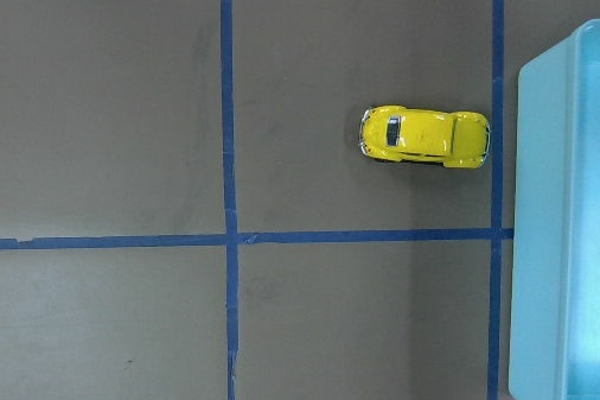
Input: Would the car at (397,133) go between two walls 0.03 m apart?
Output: no
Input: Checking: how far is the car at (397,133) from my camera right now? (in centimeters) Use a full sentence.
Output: The range from the camera to the car at (397,133) is 45.3 cm.
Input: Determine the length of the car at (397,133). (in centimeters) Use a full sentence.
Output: In the real world, the longest dimension of the car at (397,133) is about 11.0 cm.
